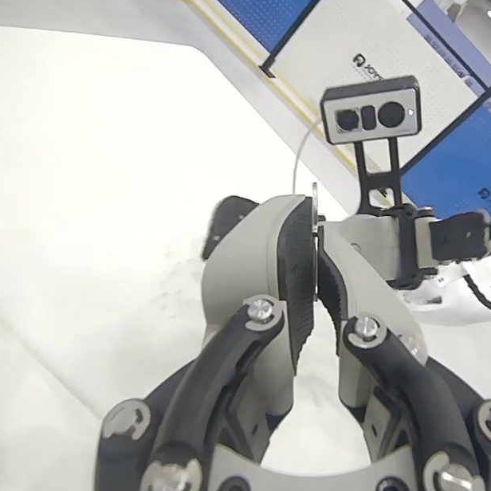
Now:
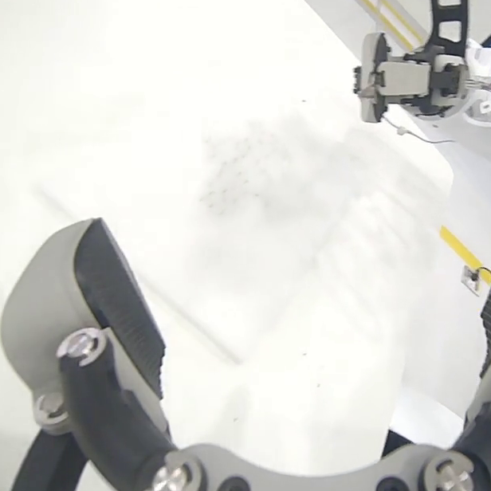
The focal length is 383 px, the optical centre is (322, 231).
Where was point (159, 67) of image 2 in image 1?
[116, 163]
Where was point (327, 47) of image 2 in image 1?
[276, 162]
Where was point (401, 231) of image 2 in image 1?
hidden
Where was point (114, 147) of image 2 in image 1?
[59, 241]
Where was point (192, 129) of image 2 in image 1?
[146, 225]
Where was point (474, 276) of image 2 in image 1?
hidden
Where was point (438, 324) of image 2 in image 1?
hidden
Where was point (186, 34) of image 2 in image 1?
[146, 135]
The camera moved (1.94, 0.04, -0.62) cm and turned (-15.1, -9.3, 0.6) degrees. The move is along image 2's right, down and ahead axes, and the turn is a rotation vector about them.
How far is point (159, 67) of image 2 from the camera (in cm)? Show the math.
Match in image 1: (116, 163)
Lens distortion: small
Without the rotation = (116, 163) rotated by (15.1, 9.3, -0.6) degrees = (176, 62)
Shift in x = 176 - 159 = 17 px
Pixels from centre = 176 - 322 = -146 px
Depth = (focal length · move right - pixels from centre · move ahead) / shift = (383 · 1.94 - (-146) · (-0.62)) / 17 = (743.02 - 90.52) / 17 = 652.5 / 17 = 38.4 cm
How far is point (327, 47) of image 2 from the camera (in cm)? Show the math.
Match in image 1: (276, 162)
Lens distortion: small
Without the rotation = (276, 162) rotated by (15.1, 9.3, -0.6) degrees = (336, 51)
Shift in x = 336 - 327 = 9 px, too small to triangulate
Depth ≈ 62.4 cm
